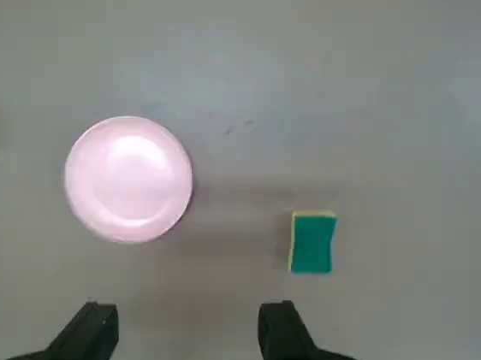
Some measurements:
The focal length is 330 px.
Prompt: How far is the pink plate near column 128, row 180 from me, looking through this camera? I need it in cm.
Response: Estimated at 53.8 centimeters.

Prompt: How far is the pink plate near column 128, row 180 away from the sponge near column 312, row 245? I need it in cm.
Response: It comes to 31.9 centimeters.

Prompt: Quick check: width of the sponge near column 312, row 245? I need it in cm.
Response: About 6.9 centimeters across.

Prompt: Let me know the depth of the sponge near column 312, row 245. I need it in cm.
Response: 54.2 centimeters or so.

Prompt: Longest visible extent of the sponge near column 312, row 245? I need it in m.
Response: 0.103 meters, roughly.

